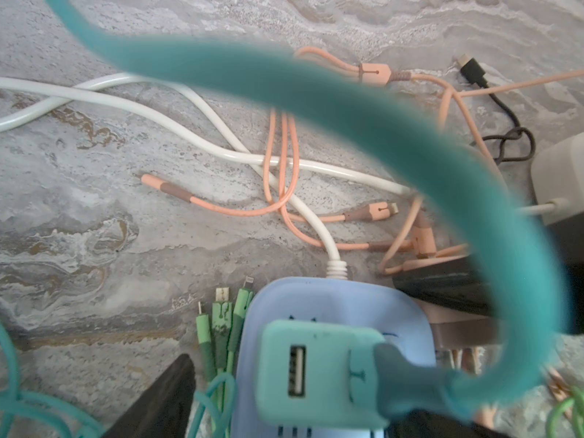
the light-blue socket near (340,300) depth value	124mm.
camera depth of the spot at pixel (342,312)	123mm.
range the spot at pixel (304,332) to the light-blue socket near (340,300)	55mm.
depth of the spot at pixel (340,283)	127mm.
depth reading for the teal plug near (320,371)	70mm.
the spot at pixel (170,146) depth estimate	162mm.
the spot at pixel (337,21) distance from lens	211mm.
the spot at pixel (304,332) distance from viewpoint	74mm.
